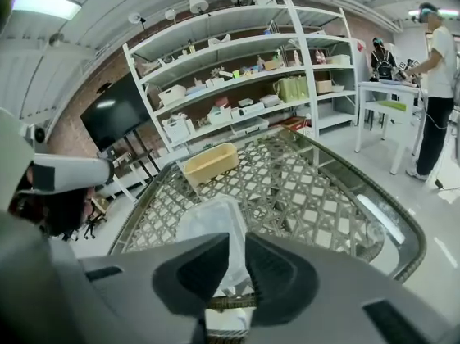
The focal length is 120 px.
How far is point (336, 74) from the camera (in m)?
1.54
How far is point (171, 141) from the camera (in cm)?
150.3
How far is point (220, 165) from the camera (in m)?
0.34
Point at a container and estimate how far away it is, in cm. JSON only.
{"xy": [220, 159], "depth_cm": 33.0}
